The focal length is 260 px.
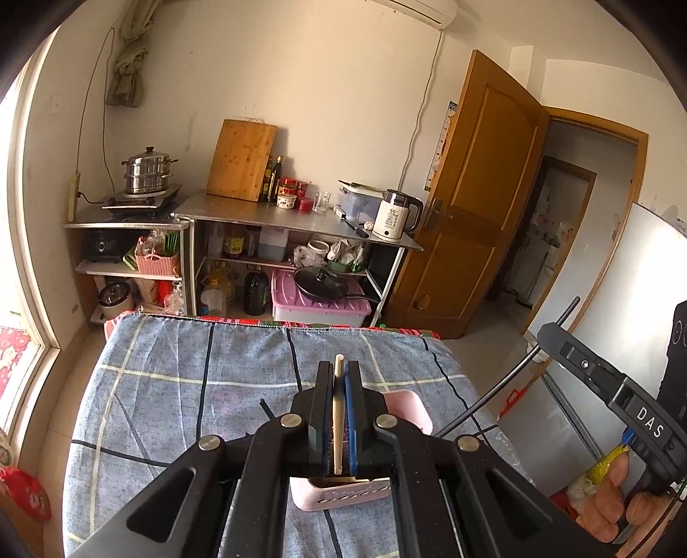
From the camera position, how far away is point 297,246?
1595mm

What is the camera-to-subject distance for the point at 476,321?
2.435m

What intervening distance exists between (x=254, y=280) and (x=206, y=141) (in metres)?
0.902

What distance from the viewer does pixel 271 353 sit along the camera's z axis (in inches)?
19.01

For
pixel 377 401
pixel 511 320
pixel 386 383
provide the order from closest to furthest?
pixel 377 401
pixel 386 383
pixel 511 320

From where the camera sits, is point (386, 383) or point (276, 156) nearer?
point (386, 383)

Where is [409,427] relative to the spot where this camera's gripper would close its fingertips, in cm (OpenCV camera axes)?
(2.2, 0.6, -5.5)

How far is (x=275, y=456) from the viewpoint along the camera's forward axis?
2.49 inches

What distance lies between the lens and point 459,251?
5.001ft

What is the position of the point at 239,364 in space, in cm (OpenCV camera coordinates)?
(-18.0, 11.4, 43.8)

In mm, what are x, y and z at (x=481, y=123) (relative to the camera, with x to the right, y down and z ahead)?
(774, -974, 1055)

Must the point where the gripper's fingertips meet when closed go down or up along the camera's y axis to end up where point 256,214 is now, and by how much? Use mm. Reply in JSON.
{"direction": "up", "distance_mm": 436}

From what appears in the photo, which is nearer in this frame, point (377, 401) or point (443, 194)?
point (377, 401)

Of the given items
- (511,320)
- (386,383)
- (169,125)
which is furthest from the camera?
(511,320)

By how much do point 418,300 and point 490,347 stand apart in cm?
104.4

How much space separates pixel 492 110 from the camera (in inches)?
39.81

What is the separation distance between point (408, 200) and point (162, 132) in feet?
4.669

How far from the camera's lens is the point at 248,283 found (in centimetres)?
158.4

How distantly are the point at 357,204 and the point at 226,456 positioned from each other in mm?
1416

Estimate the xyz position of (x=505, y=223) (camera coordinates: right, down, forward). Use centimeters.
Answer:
(112.1, -52.0, 148.6)

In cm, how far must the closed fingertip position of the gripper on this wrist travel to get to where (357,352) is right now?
42.6

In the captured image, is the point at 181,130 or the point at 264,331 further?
the point at 181,130

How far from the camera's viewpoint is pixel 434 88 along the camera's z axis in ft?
3.939

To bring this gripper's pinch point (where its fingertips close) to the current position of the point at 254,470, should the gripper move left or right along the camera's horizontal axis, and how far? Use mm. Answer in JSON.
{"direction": "left", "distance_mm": 22}

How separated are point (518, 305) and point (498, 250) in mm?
2259

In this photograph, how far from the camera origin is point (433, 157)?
1.495 meters

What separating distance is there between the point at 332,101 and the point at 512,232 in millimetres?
1471
